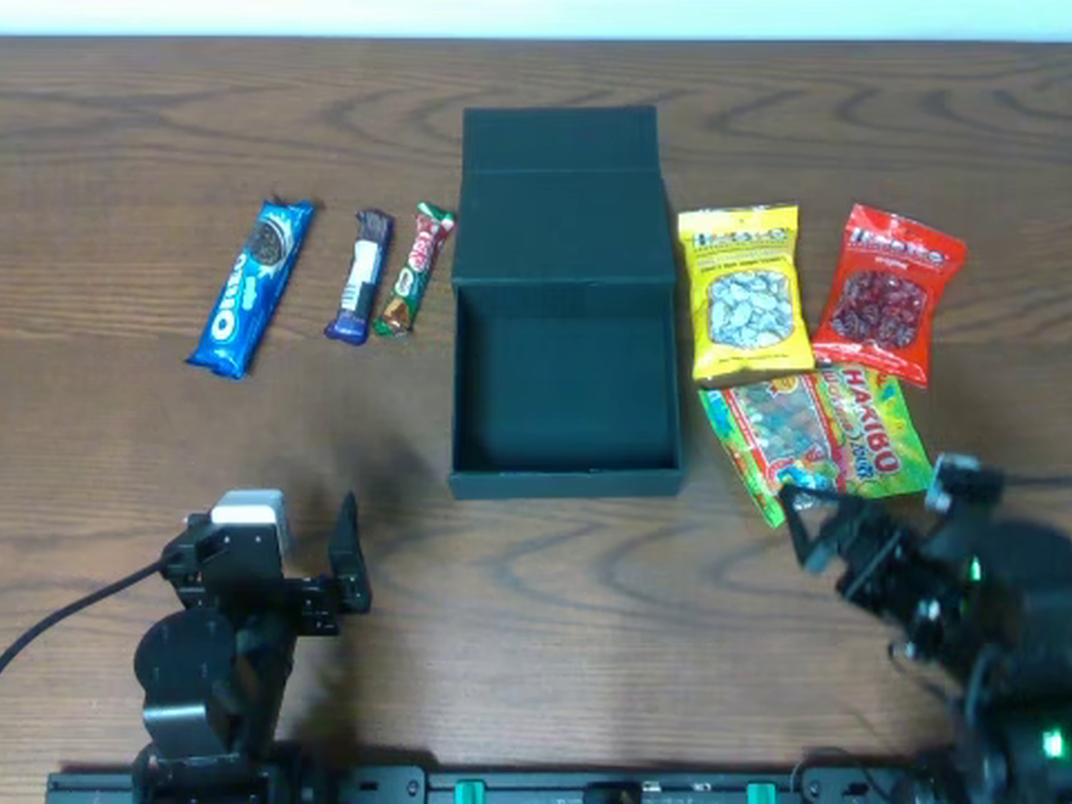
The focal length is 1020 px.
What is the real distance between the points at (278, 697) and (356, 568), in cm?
10.0
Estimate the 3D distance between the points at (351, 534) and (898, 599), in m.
0.38
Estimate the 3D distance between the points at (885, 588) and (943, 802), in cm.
14.7
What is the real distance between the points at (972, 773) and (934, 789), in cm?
11.2
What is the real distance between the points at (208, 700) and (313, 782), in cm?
15.9
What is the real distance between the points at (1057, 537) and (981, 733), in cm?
12.3
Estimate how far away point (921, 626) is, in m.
0.67
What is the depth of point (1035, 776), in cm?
55.9
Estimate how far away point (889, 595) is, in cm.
69.2
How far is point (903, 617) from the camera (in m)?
0.68
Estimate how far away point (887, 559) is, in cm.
68.7
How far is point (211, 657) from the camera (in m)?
0.58
